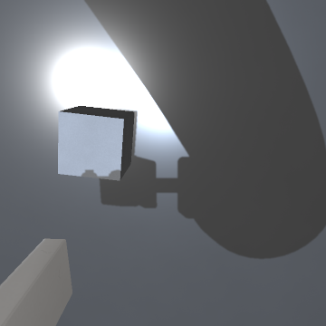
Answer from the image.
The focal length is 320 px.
The left/right displacement of the cube relative to the tool tip is 6.2 cm to the left.
In the pointing direction, the distance still to close between the jaws and the cube is 7.7 cm.
